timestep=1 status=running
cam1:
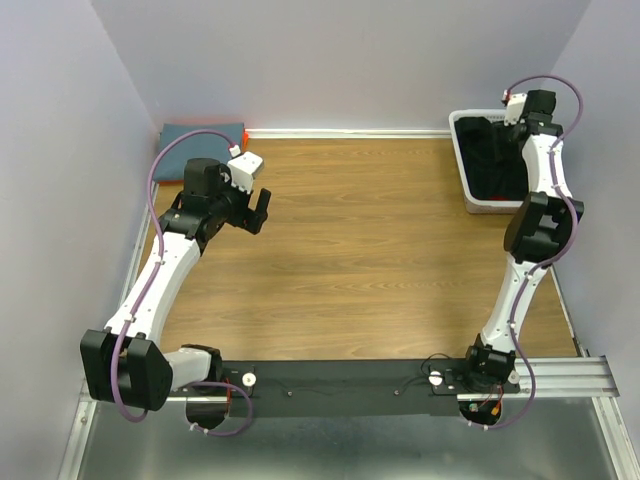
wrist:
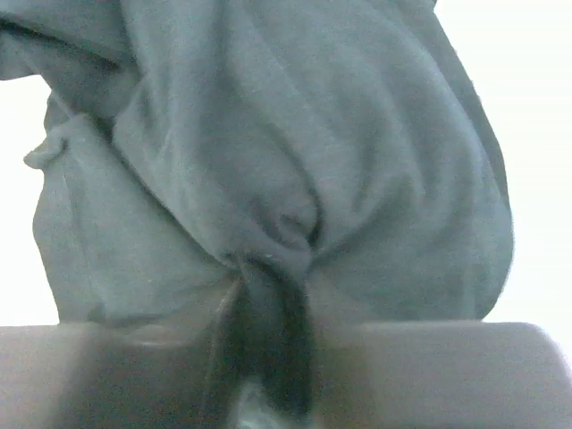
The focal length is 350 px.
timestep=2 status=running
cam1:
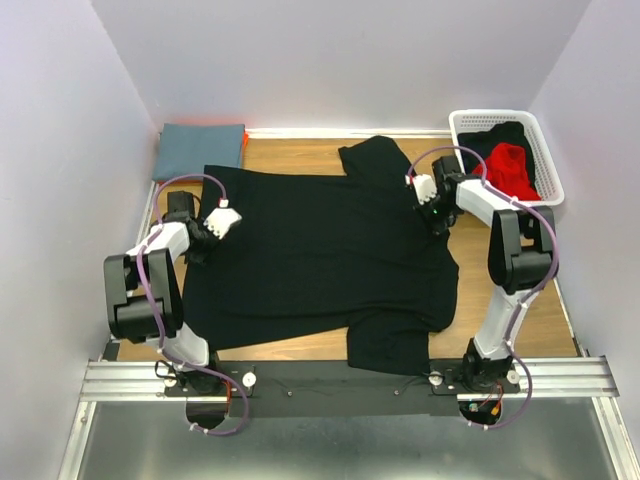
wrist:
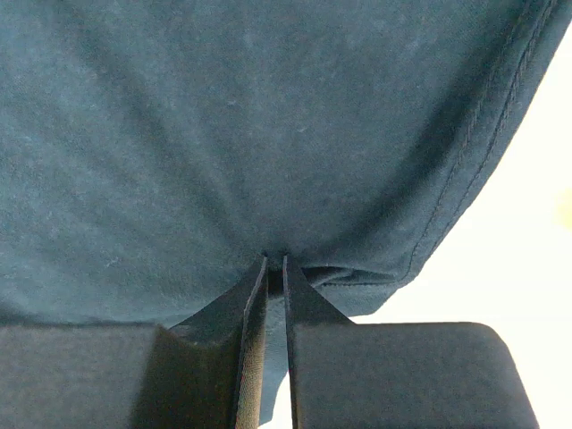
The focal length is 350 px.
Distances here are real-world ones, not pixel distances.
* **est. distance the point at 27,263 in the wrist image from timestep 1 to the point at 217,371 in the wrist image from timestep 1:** 22.1 cm
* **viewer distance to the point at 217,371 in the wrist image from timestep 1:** 8.1 cm
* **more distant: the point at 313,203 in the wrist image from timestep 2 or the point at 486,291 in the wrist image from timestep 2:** the point at 486,291 in the wrist image from timestep 2
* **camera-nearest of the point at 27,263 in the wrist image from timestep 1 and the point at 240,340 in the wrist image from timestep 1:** the point at 240,340 in the wrist image from timestep 1
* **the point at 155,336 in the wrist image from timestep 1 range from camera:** 6.8 cm
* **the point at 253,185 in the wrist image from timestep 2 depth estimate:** 12.4 cm
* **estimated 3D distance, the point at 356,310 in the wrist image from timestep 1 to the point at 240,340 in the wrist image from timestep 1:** 4.2 cm
